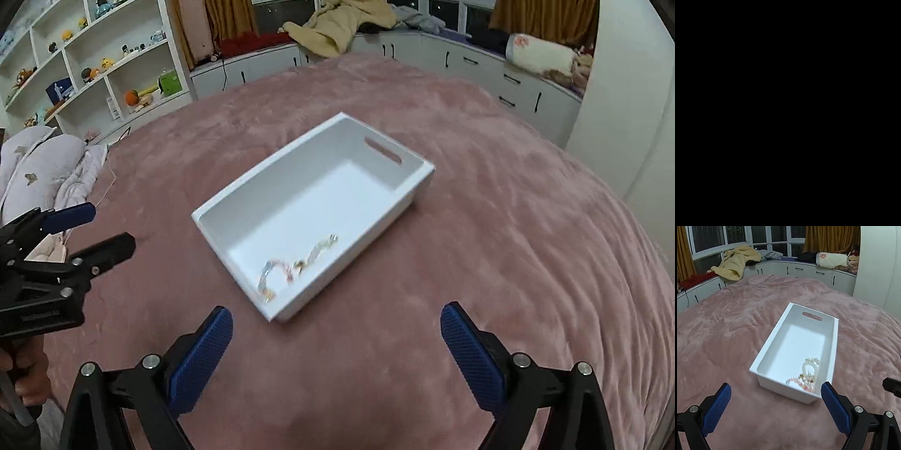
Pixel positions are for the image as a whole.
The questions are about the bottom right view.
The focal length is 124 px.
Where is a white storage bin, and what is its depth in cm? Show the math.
Pixel: (772, 342)
Endpoints: (766, 339), (834, 367)
Size in pixels = √((834 − 766)² + (367 − 339)²) = 74 px
Actual size ≈ 18.3 cm
Distance from the camera = focal length × actual size ÷ size in pixels = 124 × 18.3 ÷ 74 = 30.7 cm
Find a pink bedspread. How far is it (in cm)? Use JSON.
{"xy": [713, 336], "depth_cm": 46.4}
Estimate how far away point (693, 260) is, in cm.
122.4
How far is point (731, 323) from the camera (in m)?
0.536
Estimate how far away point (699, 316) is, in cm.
67.0
